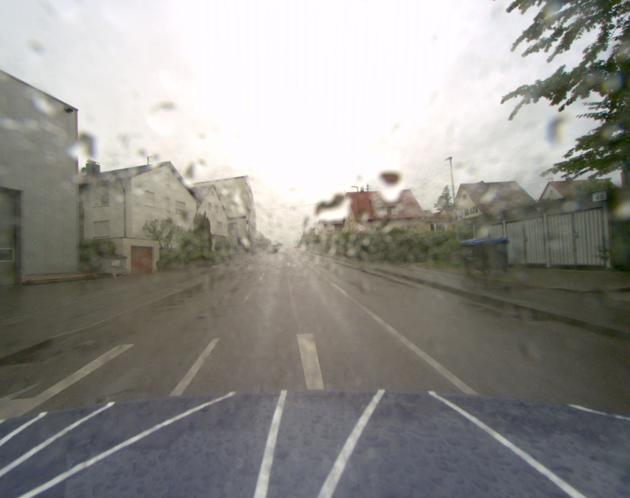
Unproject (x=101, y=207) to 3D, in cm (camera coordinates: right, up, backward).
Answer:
(-1894, 362, -2353)

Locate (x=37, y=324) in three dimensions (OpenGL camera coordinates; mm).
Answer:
(-6431, -1735, -6007)

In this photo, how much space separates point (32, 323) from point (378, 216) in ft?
137

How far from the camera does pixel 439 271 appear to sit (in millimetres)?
14040

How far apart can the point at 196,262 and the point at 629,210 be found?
2309cm

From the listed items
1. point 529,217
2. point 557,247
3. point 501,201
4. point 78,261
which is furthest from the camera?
point 501,201

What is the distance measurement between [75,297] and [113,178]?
710 inches

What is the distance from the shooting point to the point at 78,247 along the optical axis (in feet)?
54.2

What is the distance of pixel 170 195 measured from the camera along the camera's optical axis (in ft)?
93.4

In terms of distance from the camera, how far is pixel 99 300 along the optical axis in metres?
8.96

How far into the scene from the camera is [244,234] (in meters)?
56.2

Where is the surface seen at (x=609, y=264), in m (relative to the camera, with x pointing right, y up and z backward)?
(8.03, -0.43, -8.91)

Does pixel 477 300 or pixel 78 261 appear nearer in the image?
pixel 477 300

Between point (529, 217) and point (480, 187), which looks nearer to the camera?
point (529, 217)

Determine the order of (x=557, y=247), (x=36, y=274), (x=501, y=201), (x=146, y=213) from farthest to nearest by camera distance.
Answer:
1. (x=501, y=201)
2. (x=146, y=213)
3. (x=36, y=274)
4. (x=557, y=247)

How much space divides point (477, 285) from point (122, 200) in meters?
26.1

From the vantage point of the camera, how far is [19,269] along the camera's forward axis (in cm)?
1342

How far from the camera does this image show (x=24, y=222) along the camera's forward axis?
13.7m

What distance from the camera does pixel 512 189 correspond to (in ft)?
165

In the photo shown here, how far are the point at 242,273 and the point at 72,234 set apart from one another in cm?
1075

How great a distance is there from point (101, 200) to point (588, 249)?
3126cm

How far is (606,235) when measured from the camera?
29.4ft

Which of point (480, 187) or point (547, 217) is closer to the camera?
point (547, 217)
